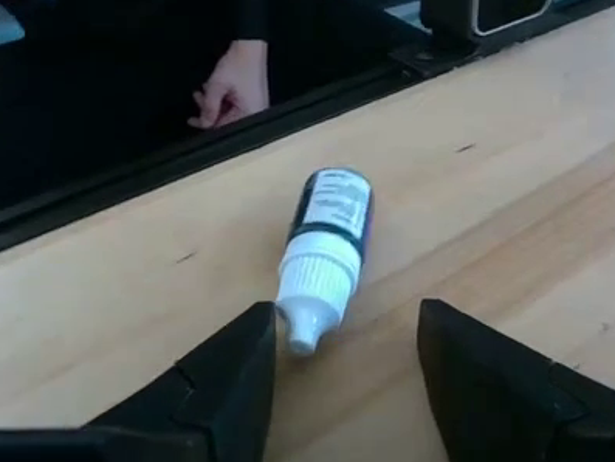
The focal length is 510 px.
the small white-capped bottle located at (321, 265) width = 0.6 inches.
